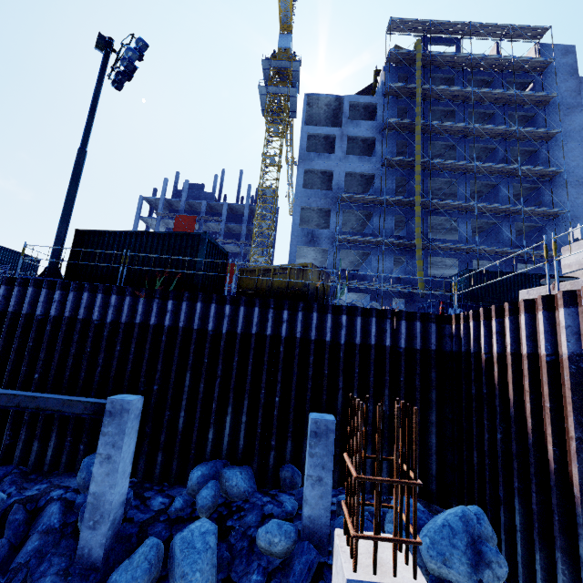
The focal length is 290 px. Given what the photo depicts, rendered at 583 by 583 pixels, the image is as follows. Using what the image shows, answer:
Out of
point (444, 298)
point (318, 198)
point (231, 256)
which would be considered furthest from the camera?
point (231, 256)

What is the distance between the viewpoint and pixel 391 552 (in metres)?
2.44

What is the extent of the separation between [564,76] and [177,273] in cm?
4350

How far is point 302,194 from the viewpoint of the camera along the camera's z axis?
2803cm

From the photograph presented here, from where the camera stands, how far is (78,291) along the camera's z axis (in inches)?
405

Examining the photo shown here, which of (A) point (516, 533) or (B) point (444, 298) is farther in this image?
(B) point (444, 298)

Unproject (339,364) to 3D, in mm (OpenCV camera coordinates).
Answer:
(1578, 2419, 9617)

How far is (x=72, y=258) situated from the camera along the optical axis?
12367 mm

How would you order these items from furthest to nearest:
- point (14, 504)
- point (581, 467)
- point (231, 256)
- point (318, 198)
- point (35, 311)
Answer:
1. point (231, 256)
2. point (318, 198)
3. point (35, 311)
4. point (14, 504)
5. point (581, 467)

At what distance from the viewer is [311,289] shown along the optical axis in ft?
36.6

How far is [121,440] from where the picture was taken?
6.97 m

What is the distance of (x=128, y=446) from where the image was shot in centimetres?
721

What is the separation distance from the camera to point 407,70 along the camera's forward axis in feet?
100

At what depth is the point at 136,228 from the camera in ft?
175

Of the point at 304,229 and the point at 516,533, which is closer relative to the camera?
the point at 516,533

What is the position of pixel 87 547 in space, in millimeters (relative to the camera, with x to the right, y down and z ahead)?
(-4578, 5746, 6555)

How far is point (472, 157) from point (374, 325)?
3139 centimetres

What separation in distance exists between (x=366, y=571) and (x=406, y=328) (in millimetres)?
8416

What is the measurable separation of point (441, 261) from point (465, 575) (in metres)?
28.0

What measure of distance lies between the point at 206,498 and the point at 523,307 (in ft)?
30.2

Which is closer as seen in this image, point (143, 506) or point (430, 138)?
point (143, 506)

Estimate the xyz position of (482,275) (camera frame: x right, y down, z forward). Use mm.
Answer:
(13800, -1153, 21078)

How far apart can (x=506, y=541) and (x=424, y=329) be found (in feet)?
18.1
